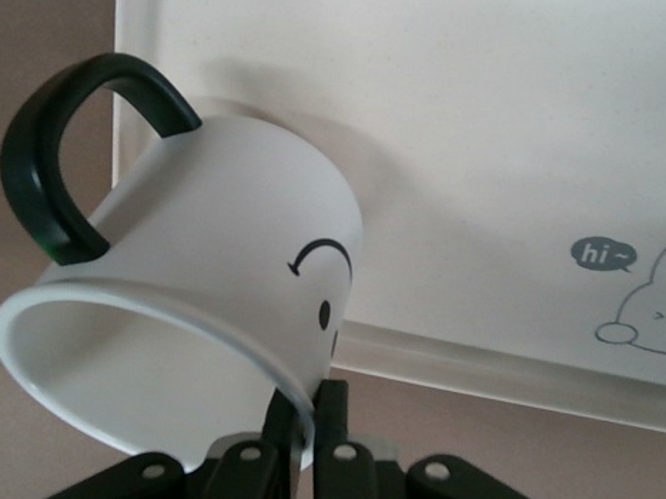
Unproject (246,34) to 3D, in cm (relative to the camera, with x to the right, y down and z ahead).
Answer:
(-3.1, -7.6, 19.3)

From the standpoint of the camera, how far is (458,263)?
237mm

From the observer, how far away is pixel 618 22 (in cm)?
18.1

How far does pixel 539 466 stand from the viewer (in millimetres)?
298

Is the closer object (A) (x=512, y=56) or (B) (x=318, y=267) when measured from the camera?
(B) (x=318, y=267)

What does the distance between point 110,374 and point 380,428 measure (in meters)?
0.159

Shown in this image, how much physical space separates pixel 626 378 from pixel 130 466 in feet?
0.774

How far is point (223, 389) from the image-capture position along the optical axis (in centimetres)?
18.5

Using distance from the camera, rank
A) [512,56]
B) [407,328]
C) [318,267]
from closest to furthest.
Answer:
1. [318,267]
2. [512,56]
3. [407,328]

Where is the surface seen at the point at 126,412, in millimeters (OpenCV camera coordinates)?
(-64, 51, 176)

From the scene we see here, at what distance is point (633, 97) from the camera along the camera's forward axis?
0.194 metres

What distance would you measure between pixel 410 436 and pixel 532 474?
7.2cm

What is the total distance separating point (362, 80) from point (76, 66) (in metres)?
0.102

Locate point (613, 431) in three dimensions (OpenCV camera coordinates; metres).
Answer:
(0.143, 0.092, 0.280)

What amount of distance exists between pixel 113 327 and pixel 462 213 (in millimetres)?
137

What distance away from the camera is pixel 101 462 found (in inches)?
12.67

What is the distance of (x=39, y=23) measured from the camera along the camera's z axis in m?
0.198

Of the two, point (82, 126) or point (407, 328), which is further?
point (407, 328)

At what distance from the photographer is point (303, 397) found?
13.9 cm

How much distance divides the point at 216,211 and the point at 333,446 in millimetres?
63

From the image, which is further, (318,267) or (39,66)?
(39,66)

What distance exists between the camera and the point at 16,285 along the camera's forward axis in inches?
10.29

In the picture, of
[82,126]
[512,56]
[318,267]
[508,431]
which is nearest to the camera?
[318,267]
